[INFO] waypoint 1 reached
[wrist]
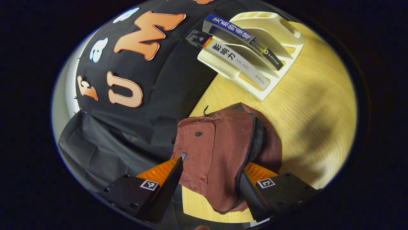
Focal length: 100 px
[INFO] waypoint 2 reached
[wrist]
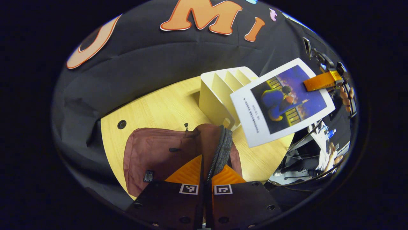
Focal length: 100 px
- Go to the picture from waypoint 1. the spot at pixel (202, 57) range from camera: 13 inches
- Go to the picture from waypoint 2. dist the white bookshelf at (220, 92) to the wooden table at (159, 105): 12 inches
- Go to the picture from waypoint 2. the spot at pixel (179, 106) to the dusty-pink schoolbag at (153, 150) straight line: 11 inches
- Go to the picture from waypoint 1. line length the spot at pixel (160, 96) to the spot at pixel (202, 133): 16 inches
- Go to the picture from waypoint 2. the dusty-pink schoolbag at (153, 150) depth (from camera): 11 inches
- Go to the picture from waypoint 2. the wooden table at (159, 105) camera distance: 18 inches
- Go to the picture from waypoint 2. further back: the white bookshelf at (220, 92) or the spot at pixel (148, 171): the white bookshelf at (220, 92)
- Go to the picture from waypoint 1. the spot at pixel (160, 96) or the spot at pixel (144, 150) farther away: the spot at pixel (144, 150)
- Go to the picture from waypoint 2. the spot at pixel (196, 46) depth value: 15 inches
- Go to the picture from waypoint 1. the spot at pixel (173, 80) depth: 21 inches
